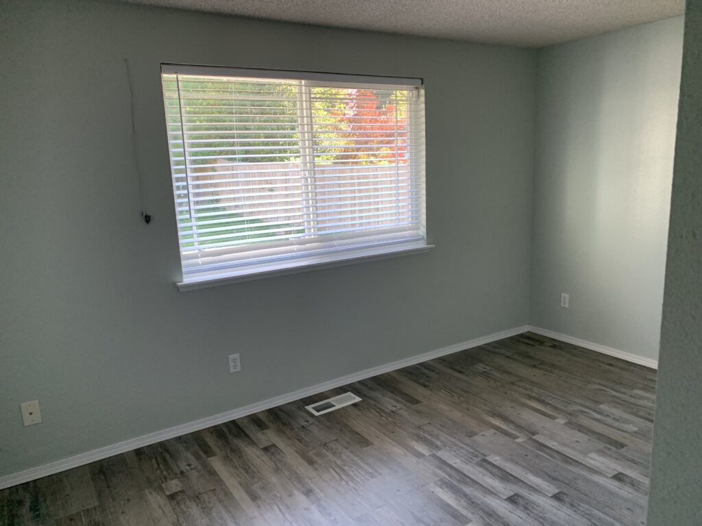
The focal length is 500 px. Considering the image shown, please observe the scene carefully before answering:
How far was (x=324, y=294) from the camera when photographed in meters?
3.23

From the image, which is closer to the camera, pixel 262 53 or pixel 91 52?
pixel 91 52

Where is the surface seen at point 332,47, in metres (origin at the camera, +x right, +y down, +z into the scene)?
(-0.11, -1.32, 3.04)

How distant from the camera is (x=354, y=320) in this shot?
338cm

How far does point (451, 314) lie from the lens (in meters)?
3.86

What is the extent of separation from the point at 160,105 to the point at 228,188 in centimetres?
57

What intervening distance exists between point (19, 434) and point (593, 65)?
420 centimetres

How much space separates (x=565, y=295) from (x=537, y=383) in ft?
3.30

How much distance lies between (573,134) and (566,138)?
6 centimetres

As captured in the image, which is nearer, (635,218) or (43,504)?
(43,504)

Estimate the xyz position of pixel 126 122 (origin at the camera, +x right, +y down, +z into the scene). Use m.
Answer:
(-1.13, -0.71, 2.49)

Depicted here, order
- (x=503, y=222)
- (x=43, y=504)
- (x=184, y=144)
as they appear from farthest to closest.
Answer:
(x=503, y=222), (x=184, y=144), (x=43, y=504)

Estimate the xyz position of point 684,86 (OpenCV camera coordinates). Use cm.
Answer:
(45, -24, 67)

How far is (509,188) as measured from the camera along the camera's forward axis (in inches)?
156

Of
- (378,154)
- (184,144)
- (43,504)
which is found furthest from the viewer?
(378,154)

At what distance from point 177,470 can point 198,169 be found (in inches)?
62.3

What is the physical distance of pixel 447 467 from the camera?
2428 mm

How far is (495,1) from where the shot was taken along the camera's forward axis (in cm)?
260

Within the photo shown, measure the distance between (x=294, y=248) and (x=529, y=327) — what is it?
7.68 ft

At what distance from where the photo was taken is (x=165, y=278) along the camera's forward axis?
2686 millimetres

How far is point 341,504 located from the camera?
2199 millimetres

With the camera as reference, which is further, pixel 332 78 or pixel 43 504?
pixel 332 78

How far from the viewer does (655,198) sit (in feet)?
10.9
